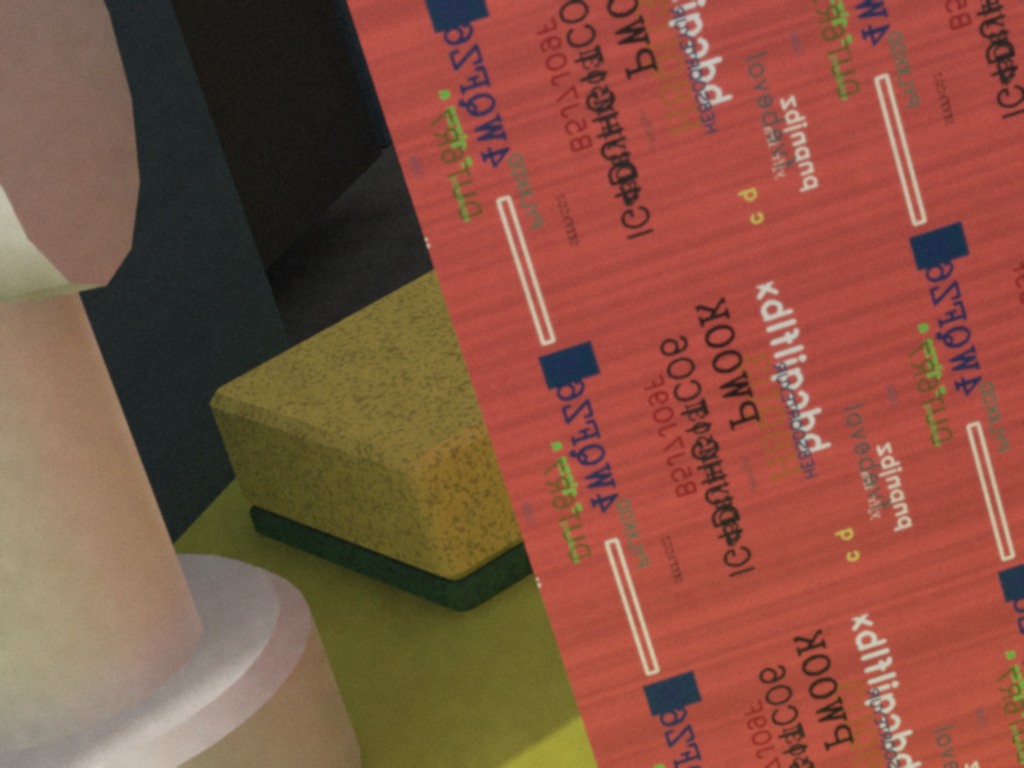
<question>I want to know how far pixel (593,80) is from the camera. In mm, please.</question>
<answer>Approximately 452 millimeters</answer>
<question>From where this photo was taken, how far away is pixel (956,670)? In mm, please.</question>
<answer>Approximately 491 millimeters</answer>
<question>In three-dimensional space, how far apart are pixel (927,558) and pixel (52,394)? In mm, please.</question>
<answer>Approximately 133 millimeters</answer>
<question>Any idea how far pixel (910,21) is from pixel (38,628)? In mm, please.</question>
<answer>Approximately 164 millimeters</answer>
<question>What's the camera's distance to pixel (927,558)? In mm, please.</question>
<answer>Approximately 484 millimeters</answer>
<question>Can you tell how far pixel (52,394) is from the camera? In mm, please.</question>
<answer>Approximately 508 millimeters</answer>
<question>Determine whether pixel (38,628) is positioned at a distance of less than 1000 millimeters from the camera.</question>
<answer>Yes</answer>
